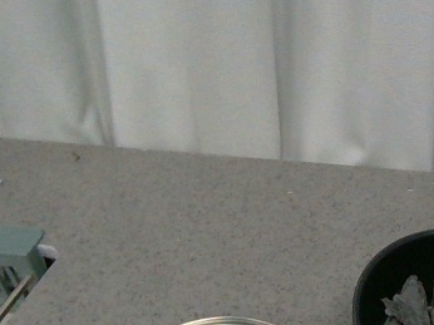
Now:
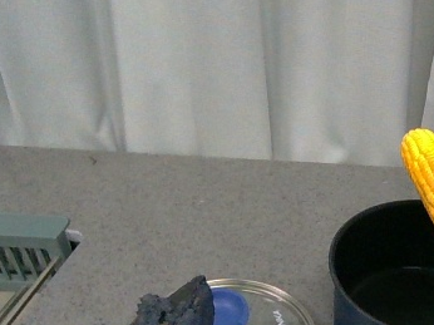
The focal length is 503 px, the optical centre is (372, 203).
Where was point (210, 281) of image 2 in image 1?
[205, 320]
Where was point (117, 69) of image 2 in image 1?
[102, 52]
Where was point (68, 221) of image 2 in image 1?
[42, 234]
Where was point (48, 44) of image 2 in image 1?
[20, 21]
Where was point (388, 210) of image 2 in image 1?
[423, 241]
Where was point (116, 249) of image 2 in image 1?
[96, 270]
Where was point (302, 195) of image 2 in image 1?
[316, 205]
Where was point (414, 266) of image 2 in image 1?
out of view
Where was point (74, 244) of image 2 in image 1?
[49, 261]
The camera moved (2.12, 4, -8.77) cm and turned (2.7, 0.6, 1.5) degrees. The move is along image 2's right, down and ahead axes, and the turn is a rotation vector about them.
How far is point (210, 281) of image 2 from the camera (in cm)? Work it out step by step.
In image 1: (205, 320)
Lens distortion: small
Corrected for the turn = (205, 320) rotated by (-2.7, -0.6, -1.5) degrees = (200, 350)
Parallax in y = 350 - 281 = 69 px
Pixels from centre = 350 - 203 = 147 px
Depth = (focal length * move down - pixels from centre * move ahead) / parallax = (503 * 4 - 147 * (-8.77)) / 69 = (2012 - (-1289.19)) / 69 = 3301.19 / 69 = 47.8 cm
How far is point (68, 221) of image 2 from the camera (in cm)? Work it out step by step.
In image 1: (42, 234)
Lens distortion: small
Corrected for the turn = (42, 234) rotated by (-2.7, -0.6, -1.5) degrees = (34, 267)
Parallax in y = 267 - 221 = 46 px
Pixels from centre = 267 - 203 = 64 px
Depth = (focal length * move down - pixels from centre * move ahead) / parallax = (503 * 4 - 64 * (-8.77)) / 46 = (2012 - (-561.28)) / 46 = 2573.28 / 46 = 55.9 cm
